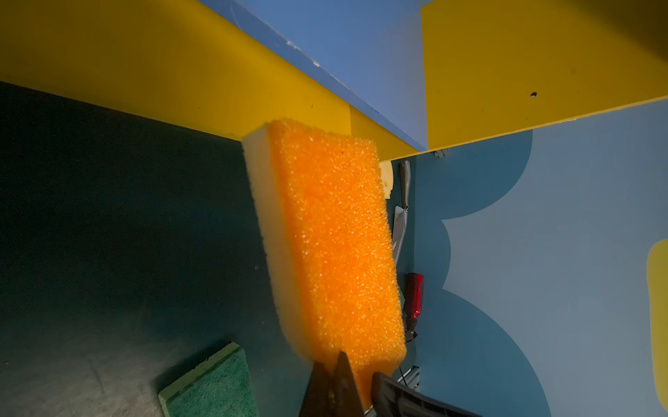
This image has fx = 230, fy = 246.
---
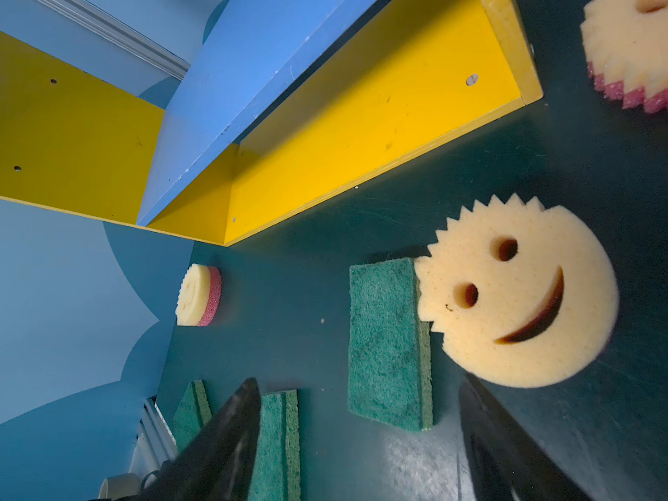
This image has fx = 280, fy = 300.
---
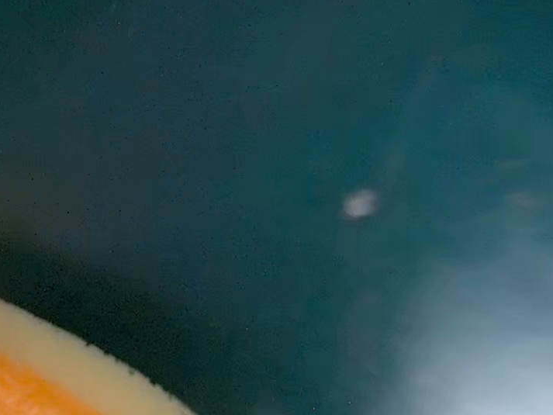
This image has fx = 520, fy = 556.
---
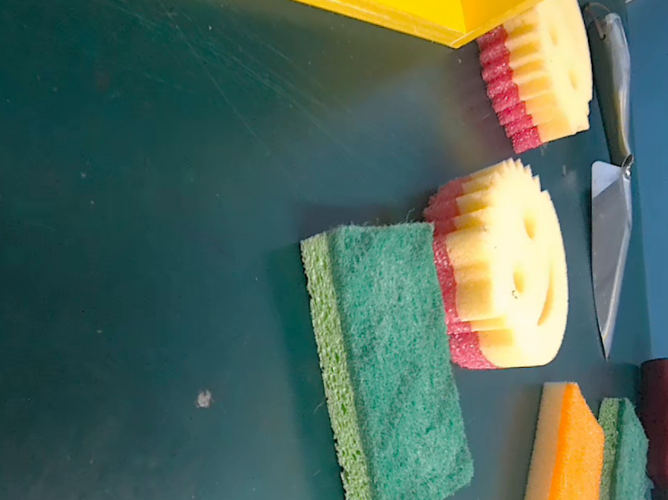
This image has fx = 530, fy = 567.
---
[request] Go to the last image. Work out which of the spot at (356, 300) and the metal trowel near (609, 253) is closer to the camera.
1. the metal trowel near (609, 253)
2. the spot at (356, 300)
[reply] 2. the spot at (356, 300)
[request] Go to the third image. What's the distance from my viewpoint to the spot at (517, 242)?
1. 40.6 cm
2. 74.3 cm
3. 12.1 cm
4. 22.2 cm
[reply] 3. 12.1 cm
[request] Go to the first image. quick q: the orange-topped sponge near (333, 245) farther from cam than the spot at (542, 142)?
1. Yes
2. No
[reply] 2. No
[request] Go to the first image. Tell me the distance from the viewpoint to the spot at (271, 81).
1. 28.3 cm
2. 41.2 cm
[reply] 1. 28.3 cm
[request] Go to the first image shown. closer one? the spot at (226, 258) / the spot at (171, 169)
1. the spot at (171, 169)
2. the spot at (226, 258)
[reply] 1. the spot at (171, 169)
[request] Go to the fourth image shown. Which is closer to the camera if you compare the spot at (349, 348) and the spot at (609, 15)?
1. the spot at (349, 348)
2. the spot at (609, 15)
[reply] 1. the spot at (349, 348)
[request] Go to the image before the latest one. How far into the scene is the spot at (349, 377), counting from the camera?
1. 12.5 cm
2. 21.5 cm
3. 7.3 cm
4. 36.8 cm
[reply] 1. 12.5 cm
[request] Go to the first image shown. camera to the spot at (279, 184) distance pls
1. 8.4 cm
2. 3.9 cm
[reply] 1. 8.4 cm
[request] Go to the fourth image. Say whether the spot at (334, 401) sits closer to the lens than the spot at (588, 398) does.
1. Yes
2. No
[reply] 1. Yes
